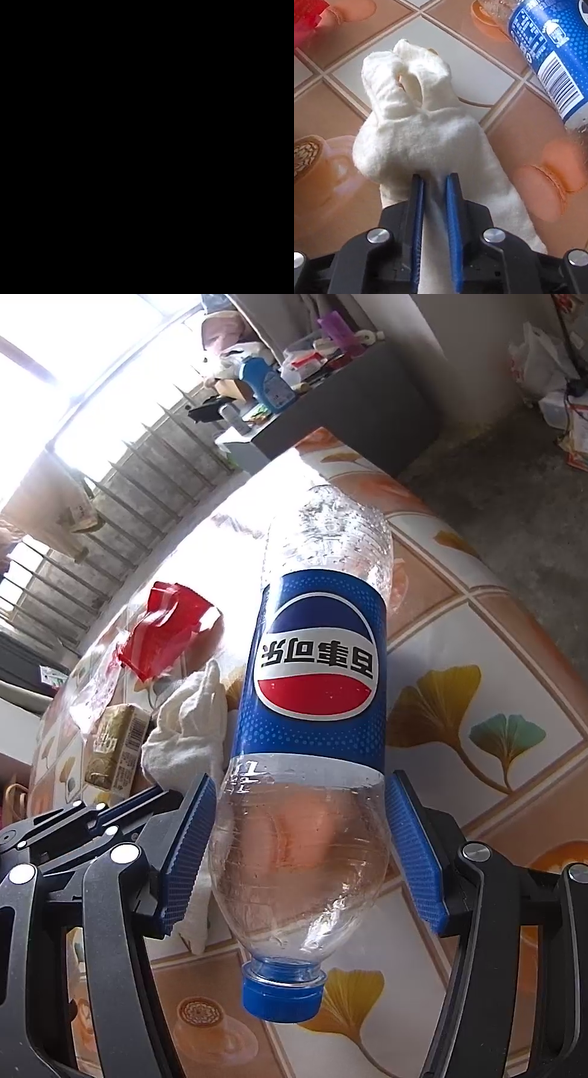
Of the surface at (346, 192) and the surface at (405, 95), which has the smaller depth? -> surface at (405, 95)
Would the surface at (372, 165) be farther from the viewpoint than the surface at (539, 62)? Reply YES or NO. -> NO
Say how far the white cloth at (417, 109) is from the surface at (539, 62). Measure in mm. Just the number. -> 84
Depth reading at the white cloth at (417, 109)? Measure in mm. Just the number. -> 116
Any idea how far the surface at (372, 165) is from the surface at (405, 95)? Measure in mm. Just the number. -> 32
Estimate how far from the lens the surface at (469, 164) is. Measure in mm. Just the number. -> 127
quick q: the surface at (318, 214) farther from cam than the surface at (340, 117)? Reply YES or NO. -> NO
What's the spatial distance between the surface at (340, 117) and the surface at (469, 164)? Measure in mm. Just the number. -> 81
